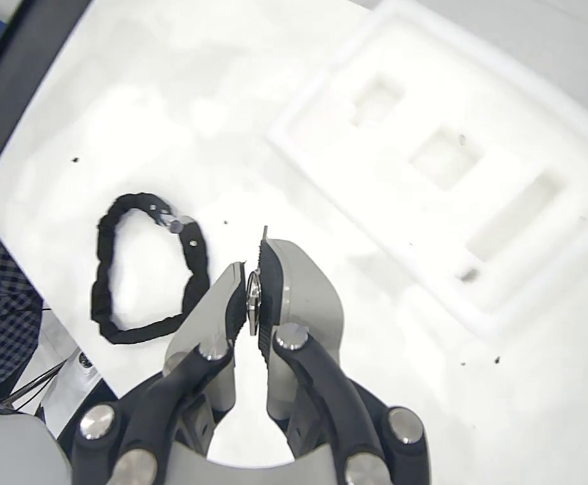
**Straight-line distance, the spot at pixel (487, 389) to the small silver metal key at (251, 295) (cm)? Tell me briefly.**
Looks like 31.4 cm.

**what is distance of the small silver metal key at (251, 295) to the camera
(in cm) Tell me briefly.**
Its depth is about 11.0 cm.

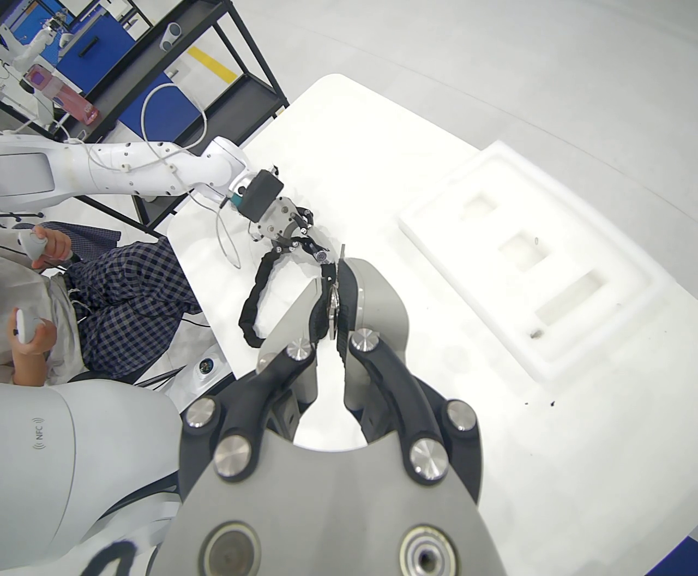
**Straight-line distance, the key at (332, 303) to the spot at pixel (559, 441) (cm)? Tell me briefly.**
Looks like 39.2 cm.

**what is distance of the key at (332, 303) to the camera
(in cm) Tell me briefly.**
Its depth is about 11.6 cm.

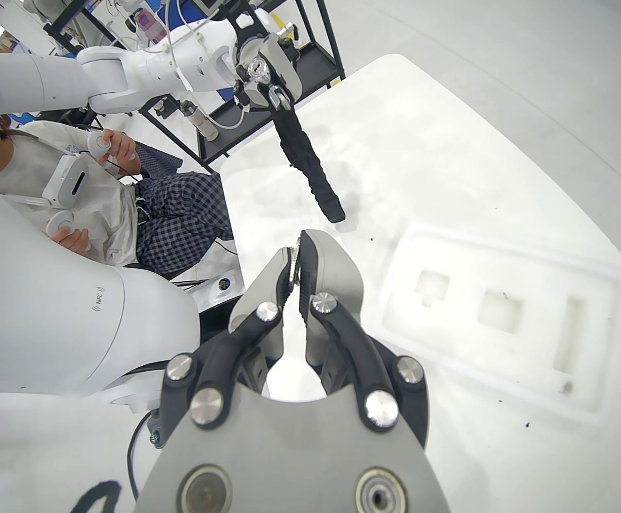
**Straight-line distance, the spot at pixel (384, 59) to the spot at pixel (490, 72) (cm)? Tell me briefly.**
Looks like 104.7 cm.

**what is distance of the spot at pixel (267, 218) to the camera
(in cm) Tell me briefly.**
Its depth is about 57.5 cm.

